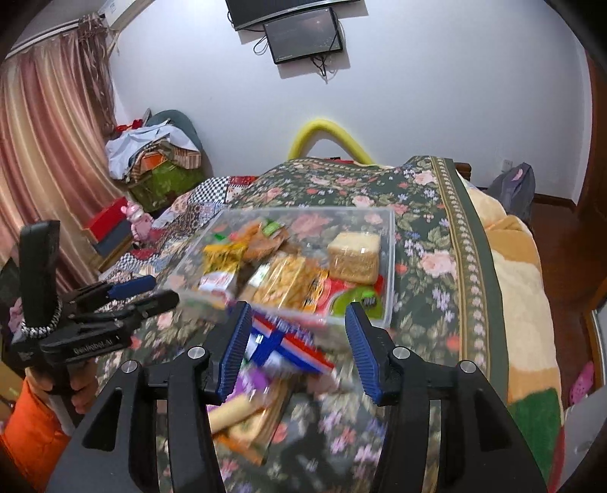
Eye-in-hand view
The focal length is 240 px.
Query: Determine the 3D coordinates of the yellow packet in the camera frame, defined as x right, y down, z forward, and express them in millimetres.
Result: (-87, 8, 266)
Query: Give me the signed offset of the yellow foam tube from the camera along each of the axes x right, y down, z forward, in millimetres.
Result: (189, -731, 1249)
